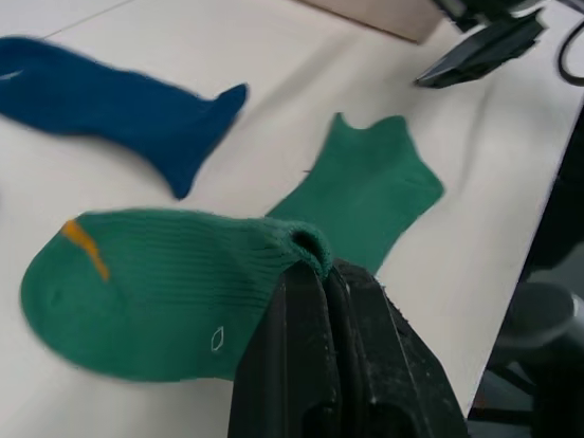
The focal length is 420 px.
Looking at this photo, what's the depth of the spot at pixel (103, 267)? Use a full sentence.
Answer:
The camera sees the spot at pixel (103, 267) at a depth of 193 millimeters.
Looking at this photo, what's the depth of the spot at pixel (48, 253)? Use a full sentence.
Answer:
The camera sees the spot at pixel (48, 253) at a depth of 201 millimeters.
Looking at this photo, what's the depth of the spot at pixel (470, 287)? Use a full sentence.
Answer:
The camera sees the spot at pixel (470, 287) at a depth of 278 millimeters.
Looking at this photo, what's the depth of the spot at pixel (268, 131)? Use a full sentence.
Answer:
The camera sees the spot at pixel (268, 131) at a depth of 316 millimeters.
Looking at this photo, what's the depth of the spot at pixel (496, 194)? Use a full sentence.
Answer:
The camera sees the spot at pixel (496, 194) at a depth of 335 millimeters.
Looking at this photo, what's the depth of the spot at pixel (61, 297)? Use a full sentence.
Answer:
The camera sees the spot at pixel (61, 297) at a depth of 196 millimeters.
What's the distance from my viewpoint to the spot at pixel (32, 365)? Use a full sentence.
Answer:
The camera is separated from the spot at pixel (32, 365) by 192 millimeters.
